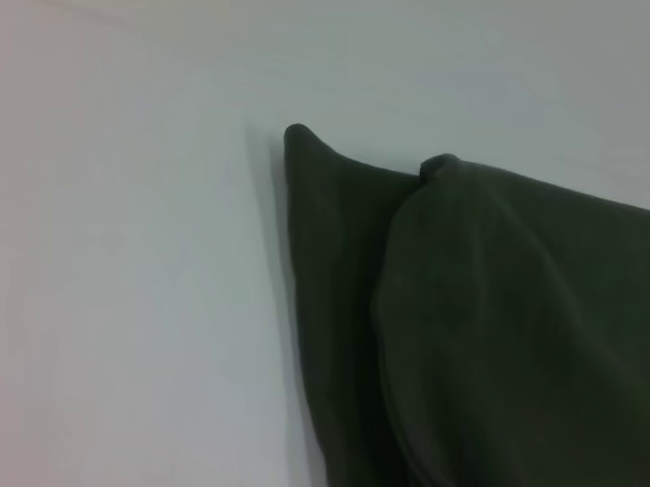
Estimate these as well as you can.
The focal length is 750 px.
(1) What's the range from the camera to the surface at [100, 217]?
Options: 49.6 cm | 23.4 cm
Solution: 23.4 cm
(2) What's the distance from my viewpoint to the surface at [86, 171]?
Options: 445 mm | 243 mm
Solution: 243 mm
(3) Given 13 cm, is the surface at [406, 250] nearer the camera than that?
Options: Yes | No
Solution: No
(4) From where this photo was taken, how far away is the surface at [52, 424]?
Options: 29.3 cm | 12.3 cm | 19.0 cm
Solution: 19.0 cm
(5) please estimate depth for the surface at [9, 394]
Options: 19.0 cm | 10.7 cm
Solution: 19.0 cm
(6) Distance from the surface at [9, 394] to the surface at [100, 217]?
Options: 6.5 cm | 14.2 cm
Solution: 6.5 cm
